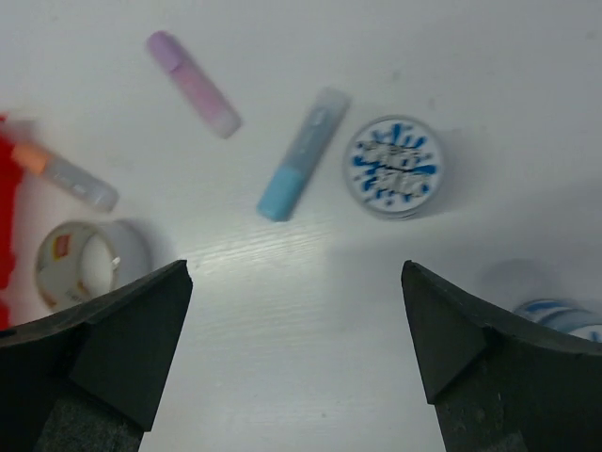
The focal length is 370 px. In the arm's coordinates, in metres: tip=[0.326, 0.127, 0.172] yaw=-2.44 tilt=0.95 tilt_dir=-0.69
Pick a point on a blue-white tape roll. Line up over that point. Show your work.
Blue-white tape roll: pixel (392, 167)
Spot straight below the gripper: (349, 258)
Error right in the image ≈ 0.038 m
Error up in the image ≈ 0.059 m
Image right, in the arm's axes = (cos(yaw), sin(yaw)) = (cos(-2.44), sin(-2.44)) = (-0.764, -0.645)
Image up, in the arm's axes = (-sin(yaw), cos(yaw)) = (0.645, -0.764)
Move = error right × image right + error up × image up = 0.038 × (-0.764, -0.645) + 0.059 × (0.645, -0.764) = (0.009, -0.070) m
Target = tip + move = (0.326, 0.127) + (0.009, -0.070) = (0.335, 0.057) m
Distance to move = √(0.009² + (-0.070)²) = 0.071 m
Lined up already (within 0.02 m)? 0.071 ≥ 0.02, so no
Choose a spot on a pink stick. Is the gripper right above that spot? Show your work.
Pink stick: pixel (193, 83)
Spot straight below the gripper: (349, 258)
Error right in the image ≈ -0.134 m
Error up in the image ≈ 0.151 m
Image right, in the arm's axes = (cos(yaw), sin(yaw)) = (cos(-2.44), sin(-2.44)) = (-0.764, -0.645)
Image up, in the arm's axes = (-sin(yaw), cos(yaw)) = (0.645, -0.764)
Move = error right × image right + error up × image up = -0.134 × (-0.764, -0.645) + 0.151 × (0.645, -0.764) = (0.200, -0.029) m
Target = tip + move = (0.326, 0.127) + (0.200, -0.029) = (0.526, 0.098) m
Distance to move = √(0.200² + (-0.029)²) = 0.202 m
Lined up (within 0.02 m)? 0.202 ≥ 0.02, so no
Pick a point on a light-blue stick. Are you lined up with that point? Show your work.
Light-blue stick: pixel (301, 153)
Spot straight below the gripper: (349, 258)
Error right in the image ≈ -0.035 m
Error up in the image ≈ 0.084 m
Image right, in the arm's axes = (cos(yaw), sin(yaw)) = (cos(-2.44), sin(-2.44)) = (-0.764, -0.645)
Image up, in the arm's axes = (-sin(yaw), cos(yaw)) = (0.645, -0.764)
Move = error right × image right + error up × image up = -0.035 × (-0.764, -0.645) + 0.084 × (0.645, -0.764) = (0.081, -0.042) m
Target = tip + move = (0.326, 0.127) + (0.081, -0.042) = (0.407, 0.085) m
Distance to move = √(0.081² + (-0.042)²) = 0.091 m
Lined up (within 0.02 m)? 0.091 ≥ 0.02, so no
